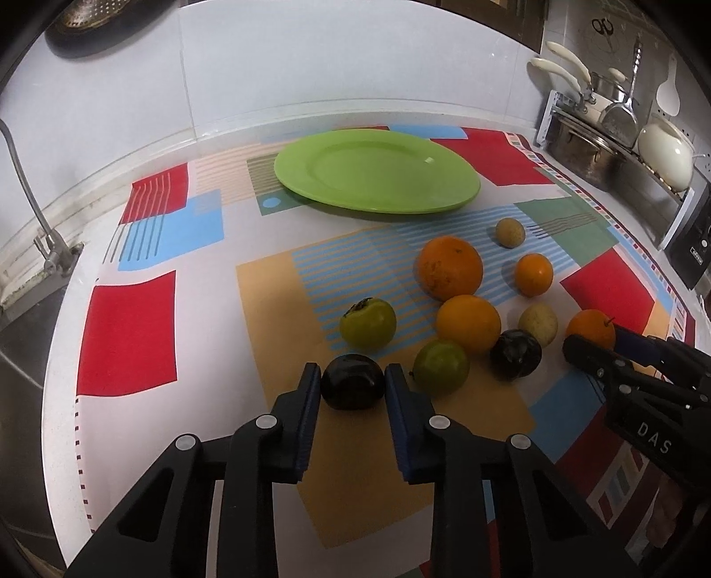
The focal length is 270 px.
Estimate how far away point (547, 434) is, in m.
0.113
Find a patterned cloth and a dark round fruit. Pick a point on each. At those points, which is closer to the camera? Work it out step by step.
Patterned cloth: at (129, 329), depth ≈ 14.2 cm
Dark round fruit: at (353, 386), depth ≈ 11.3 cm
Compare the depths: 11.3 < 14.2
Closer: dark round fruit
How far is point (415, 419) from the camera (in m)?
0.083
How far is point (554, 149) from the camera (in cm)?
44.0
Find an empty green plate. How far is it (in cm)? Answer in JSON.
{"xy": [377, 171], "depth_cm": 27.3}
